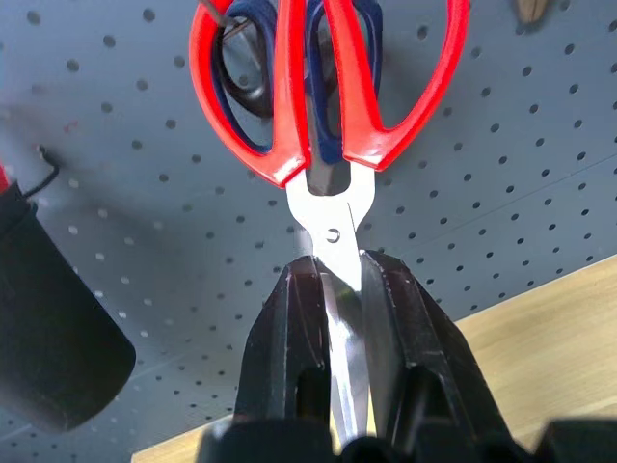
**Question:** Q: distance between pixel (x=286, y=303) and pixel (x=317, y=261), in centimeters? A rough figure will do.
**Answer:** 3 centimeters

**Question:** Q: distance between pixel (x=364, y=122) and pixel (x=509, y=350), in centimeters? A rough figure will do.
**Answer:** 26 centimeters

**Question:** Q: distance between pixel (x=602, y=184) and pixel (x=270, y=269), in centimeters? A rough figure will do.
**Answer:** 24 centimeters

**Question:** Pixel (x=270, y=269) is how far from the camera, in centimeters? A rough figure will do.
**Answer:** 27 centimeters

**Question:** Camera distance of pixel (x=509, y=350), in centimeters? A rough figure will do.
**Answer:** 28 centimeters

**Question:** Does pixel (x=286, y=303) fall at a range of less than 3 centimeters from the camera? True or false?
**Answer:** false

